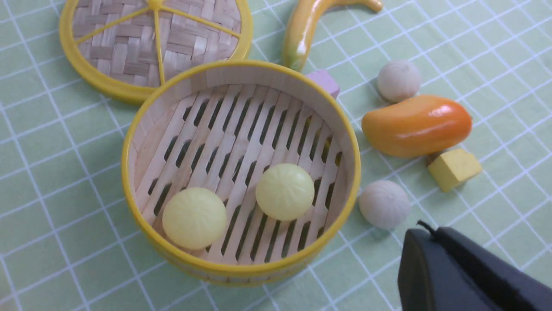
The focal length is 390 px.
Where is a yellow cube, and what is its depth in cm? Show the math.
Location: (455, 166)
Endpoints: (445, 152), (463, 182)
Apparent size = √((463 - 445)² + (182 - 152)²) = 35 px
Real size ≈ 3.6 cm
Distance from the camera = focal length × real size / apparent size = 390 × 3.6 / 35 = 40.1 cm
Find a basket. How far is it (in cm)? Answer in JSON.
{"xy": [240, 117], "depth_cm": 42.3}
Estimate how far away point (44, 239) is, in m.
0.368
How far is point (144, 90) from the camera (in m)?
0.428
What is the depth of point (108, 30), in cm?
44.0
